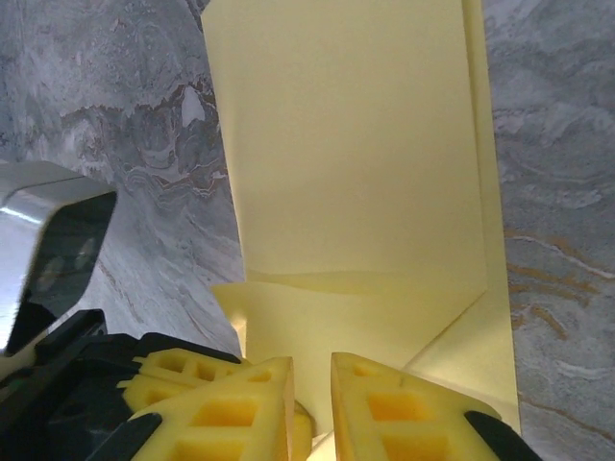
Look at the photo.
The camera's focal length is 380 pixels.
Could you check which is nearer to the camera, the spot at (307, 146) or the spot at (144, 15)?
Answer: The spot at (307, 146)
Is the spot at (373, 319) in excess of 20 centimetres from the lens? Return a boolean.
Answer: False
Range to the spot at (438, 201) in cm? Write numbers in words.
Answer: Nine centimetres
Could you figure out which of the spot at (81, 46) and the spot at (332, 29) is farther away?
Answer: The spot at (81, 46)
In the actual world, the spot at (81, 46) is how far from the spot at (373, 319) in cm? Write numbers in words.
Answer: Thirty centimetres
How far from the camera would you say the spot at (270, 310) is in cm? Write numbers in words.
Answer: Fifteen centimetres
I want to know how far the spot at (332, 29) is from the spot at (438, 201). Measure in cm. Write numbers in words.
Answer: Six centimetres
